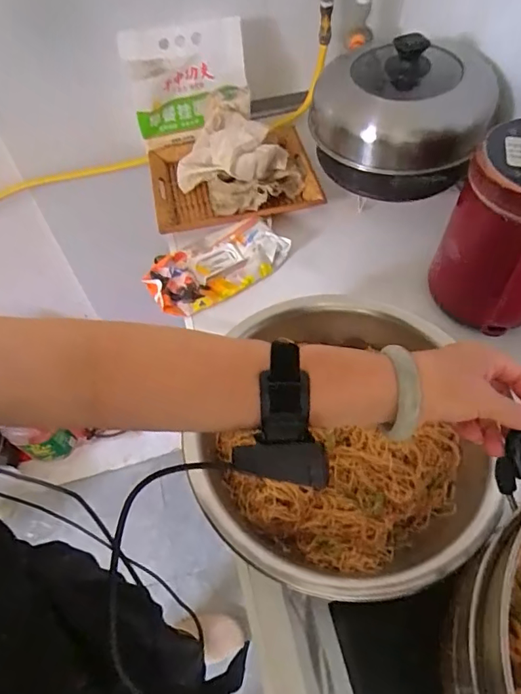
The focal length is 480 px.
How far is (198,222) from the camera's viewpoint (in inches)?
37.51

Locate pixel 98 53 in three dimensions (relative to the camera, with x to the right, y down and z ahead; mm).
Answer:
(-322, -583, 936)

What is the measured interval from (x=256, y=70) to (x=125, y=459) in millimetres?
1144

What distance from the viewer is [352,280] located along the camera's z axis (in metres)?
0.90

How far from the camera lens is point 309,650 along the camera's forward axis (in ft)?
1.85

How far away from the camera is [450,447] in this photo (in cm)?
63.5

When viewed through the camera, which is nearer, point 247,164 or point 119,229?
point 247,164

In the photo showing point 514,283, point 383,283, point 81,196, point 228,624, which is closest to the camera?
point 514,283

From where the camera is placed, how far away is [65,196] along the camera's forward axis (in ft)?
5.82

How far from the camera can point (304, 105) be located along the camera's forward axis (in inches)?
42.88

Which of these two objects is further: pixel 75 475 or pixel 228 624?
pixel 75 475

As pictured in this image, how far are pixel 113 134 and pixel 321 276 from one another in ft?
1.84

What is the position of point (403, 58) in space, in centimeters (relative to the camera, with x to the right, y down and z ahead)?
(23.1, -46.9, 78.4)

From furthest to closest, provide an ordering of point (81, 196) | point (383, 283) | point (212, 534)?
point (81, 196) > point (212, 534) > point (383, 283)

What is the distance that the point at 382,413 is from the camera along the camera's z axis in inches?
14.28

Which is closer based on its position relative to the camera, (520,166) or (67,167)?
(520,166)

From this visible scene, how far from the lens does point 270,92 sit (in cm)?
114.2

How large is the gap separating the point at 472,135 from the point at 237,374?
57.9cm

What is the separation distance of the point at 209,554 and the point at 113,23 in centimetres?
129.2

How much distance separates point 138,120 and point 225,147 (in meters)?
0.21

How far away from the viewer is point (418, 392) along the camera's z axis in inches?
13.77

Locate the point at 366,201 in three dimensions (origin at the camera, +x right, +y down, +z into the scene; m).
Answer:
(0.200, -0.275, 0.915)

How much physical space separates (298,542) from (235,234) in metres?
0.56
